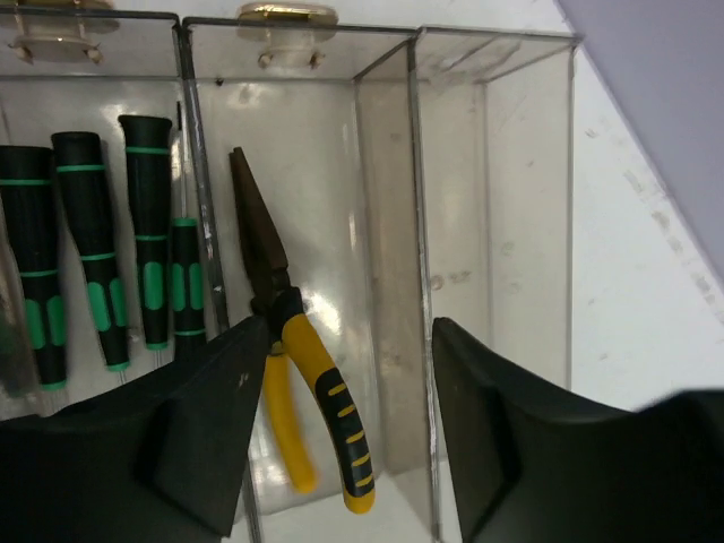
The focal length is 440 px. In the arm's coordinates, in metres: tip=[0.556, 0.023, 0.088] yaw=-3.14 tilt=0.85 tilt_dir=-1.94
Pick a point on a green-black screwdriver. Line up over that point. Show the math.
Green-black screwdriver: pixel (147, 132)
Spot straight below the gripper: (308, 302)
Gap right in the image ≈ -0.062 m
Gap up in the image ≈ 0.071 m
Image right, in the arm's axes = (cos(yaw), sin(yaw)) = (cos(-3.14), sin(-3.14)) = (-1.000, -0.002)
Image up, in the arm's axes = (-sin(yaw), cos(yaw)) = (0.002, -1.000)
Move = gap right × image right + gap up × image up = -0.062 × (-1.000, -0.002) + 0.071 × (0.002, -1.000) = (0.062, -0.071) m
Target = tip + move = (0.556, 0.023) + (0.062, -0.071) = (0.618, -0.048) m
Length of the move = √(0.062² + (-0.071)²) = 0.094 m
Lined up before moving (within 0.02 m)? 0.094 ≥ 0.02, so no
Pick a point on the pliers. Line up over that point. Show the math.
Pliers: pixel (277, 299)
Spot straight below the gripper: (308, 302)
Gap right in the image ≈ -0.014 m
Gap up in the image ≈ 0.003 m
Image right, in the arm's axes = (cos(yaw), sin(yaw)) = (cos(-3.14), sin(-3.14)) = (-1.000, -0.002)
Image up, in the arm's axes = (-sin(yaw), cos(yaw)) = (0.002, -1.000)
Move = gap right × image right + gap up × image up = -0.014 × (-1.000, -0.002) + 0.003 × (0.002, -1.000) = (0.014, -0.003) m
Target = tip + move = (0.556, 0.023) + (0.014, -0.003) = (0.570, 0.020) m
Length of the move = √(0.014² + (-0.003)²) = 0.014 m
Lined up before moving (within 0.02 m)? 0.014 < 0.02, so yes
